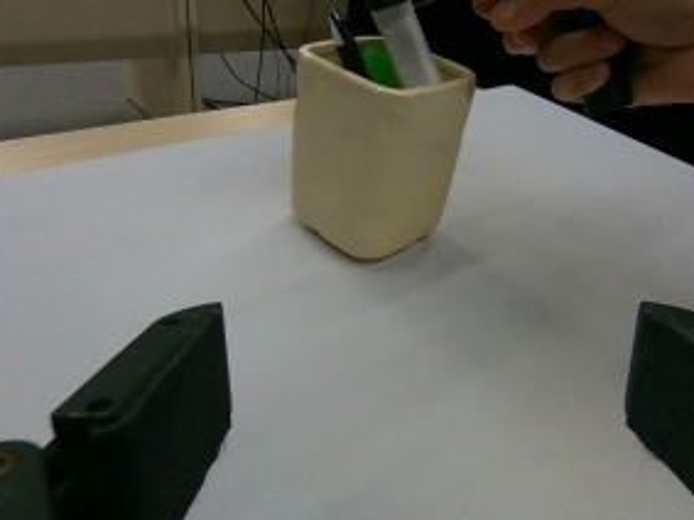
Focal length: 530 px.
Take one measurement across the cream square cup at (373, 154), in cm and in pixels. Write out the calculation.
Physical span ~ 9.9 cm
Edges: (292, 143), (455, 166)
Apparent span = sqrt((455 - 292)**2 + (166 - 143)**2) = 165 px
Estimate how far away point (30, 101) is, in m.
1.905
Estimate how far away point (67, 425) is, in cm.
6.3
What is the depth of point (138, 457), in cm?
6.5
